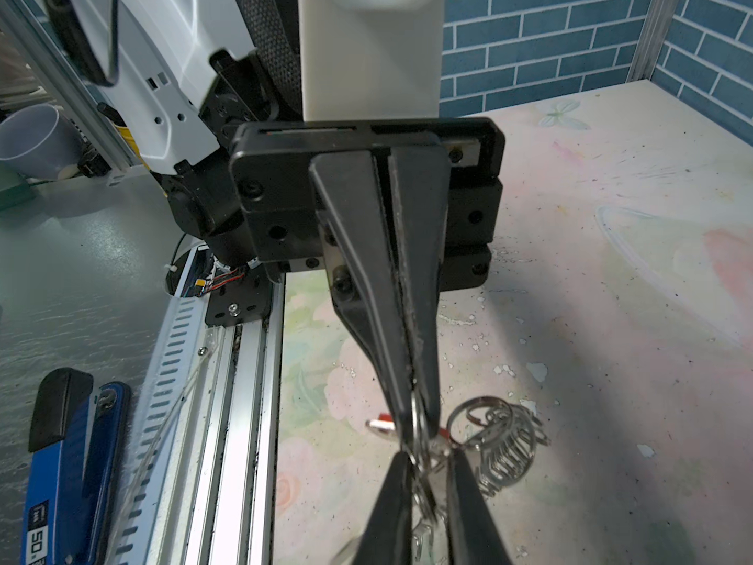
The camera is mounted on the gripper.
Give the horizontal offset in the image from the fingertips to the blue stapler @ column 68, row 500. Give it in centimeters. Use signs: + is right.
-27.5
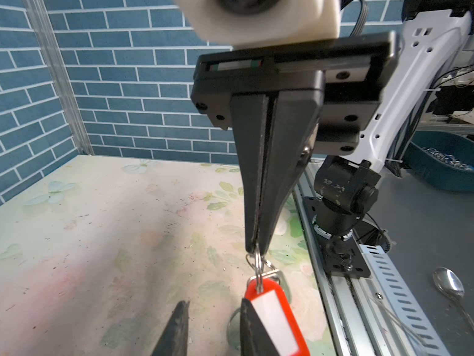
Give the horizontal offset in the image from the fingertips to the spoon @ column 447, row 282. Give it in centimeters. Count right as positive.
+36.2
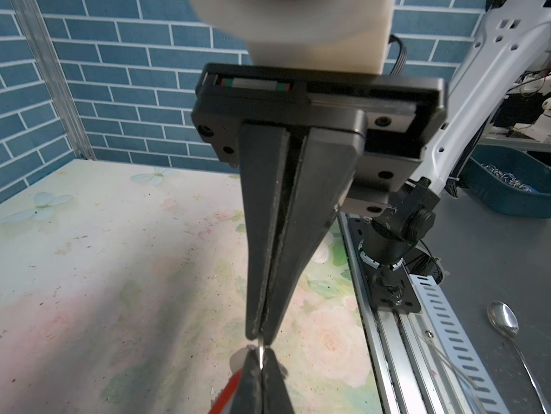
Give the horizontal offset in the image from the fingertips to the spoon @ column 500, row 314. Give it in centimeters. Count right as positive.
+33.6
